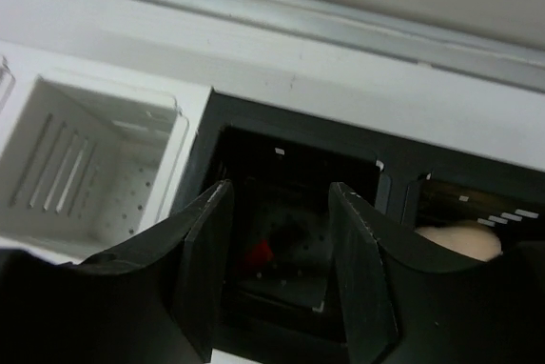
- How far is the fingertip position from the black slotted box at column 292, row 115?
- 1.6 inches.
- the depth at the peach sponge at column 458, row 238?
- 8.1 inches.
- Do we move right or left to line up with the peach sponge at column 458, row 238?
- Right.
